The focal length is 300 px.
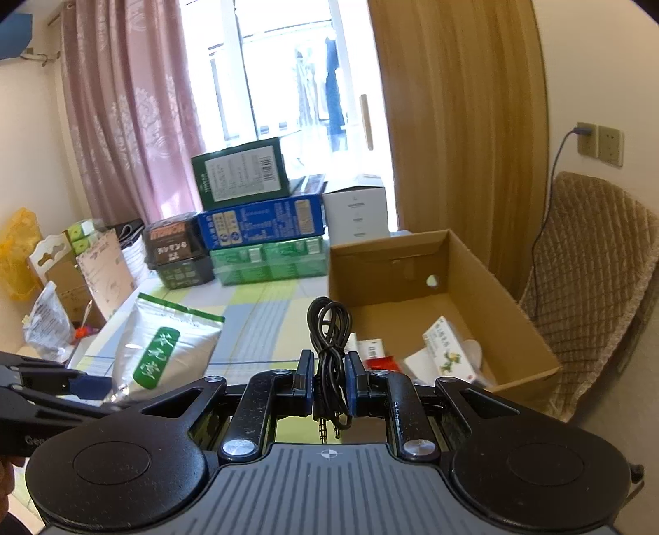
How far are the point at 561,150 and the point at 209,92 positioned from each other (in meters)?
1.706

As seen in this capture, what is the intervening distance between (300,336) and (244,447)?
47.7 cm

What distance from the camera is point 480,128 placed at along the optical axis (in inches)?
26.55

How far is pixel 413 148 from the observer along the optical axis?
0.716 metres

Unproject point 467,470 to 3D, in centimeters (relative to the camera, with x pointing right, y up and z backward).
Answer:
(2.6, -3.5, -4.7)

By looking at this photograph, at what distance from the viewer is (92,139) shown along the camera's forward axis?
53.62 inches

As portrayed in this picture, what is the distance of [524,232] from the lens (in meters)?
0.827

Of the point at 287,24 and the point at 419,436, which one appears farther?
the point at 287,24

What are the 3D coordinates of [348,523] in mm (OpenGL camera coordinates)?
(3, -38, -38)

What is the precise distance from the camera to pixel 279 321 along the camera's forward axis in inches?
22.55

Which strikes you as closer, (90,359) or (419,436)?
(419,436)

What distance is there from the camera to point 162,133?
4.555ft

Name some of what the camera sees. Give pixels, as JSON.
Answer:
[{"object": "coiled black audio cable", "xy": [329, 329]}]

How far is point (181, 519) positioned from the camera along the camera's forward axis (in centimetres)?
3.5

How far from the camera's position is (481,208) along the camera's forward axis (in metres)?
0.796

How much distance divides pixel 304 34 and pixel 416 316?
6.738ft

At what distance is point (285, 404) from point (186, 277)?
72.5cm
